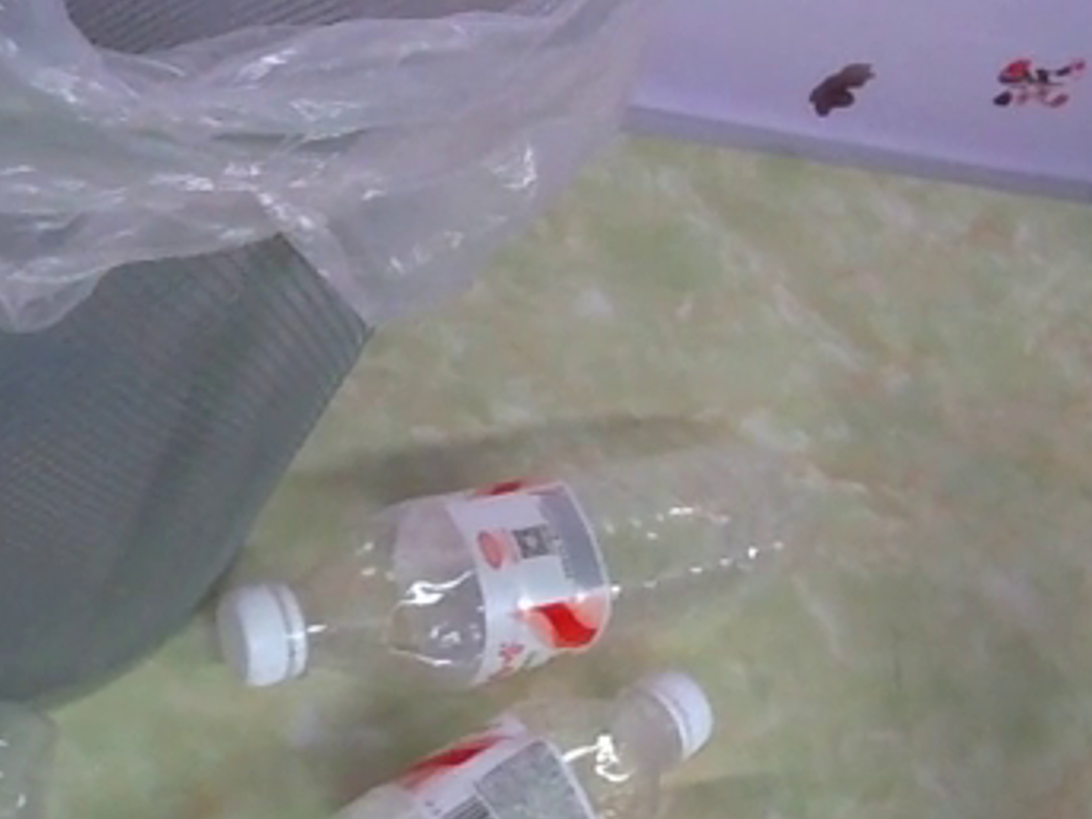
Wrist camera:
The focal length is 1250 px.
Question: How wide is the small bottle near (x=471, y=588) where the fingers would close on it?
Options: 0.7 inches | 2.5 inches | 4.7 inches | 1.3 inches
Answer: 2.5 inches

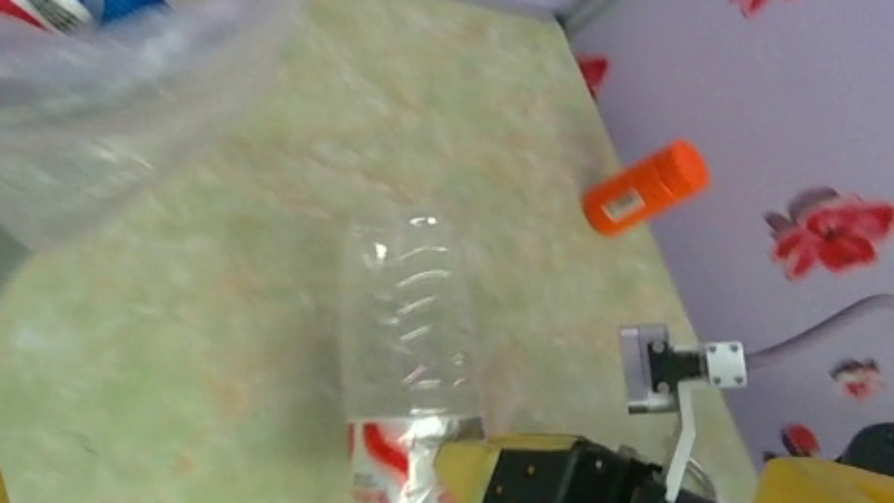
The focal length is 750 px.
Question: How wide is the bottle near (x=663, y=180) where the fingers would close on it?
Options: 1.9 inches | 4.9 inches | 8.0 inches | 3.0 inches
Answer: 1.9 inches

